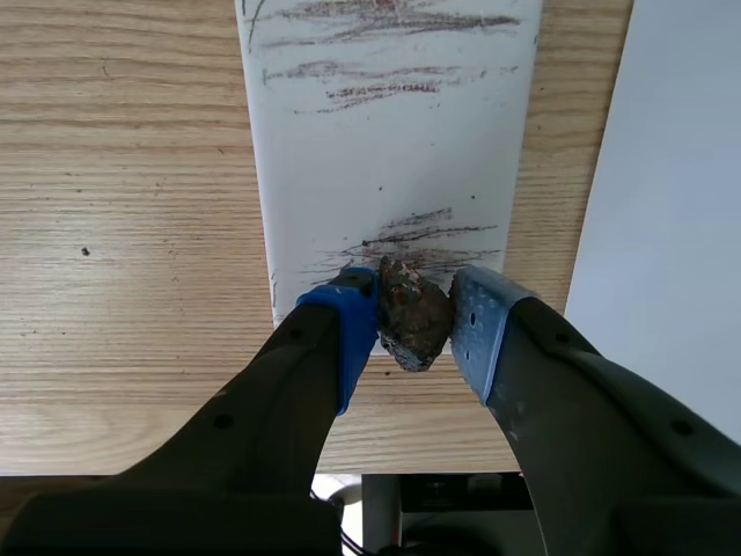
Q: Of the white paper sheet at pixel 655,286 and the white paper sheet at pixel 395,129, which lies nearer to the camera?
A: white paper sheet at pixel 395,129
